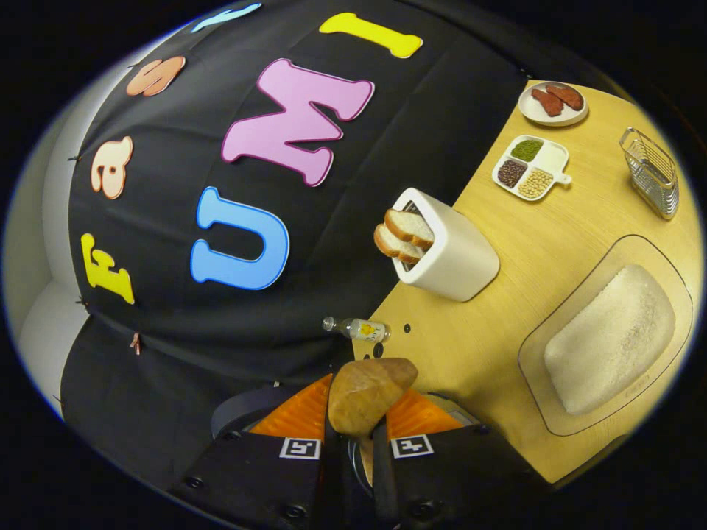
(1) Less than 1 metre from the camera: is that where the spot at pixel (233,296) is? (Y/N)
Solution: Y.
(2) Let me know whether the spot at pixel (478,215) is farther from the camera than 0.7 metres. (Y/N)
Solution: N.
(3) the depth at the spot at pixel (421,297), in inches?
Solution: 23.3 inches.
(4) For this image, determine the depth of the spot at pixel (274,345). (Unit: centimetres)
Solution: 90.7 centimetres.
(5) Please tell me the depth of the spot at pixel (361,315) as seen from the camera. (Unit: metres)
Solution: 0.804 metres.
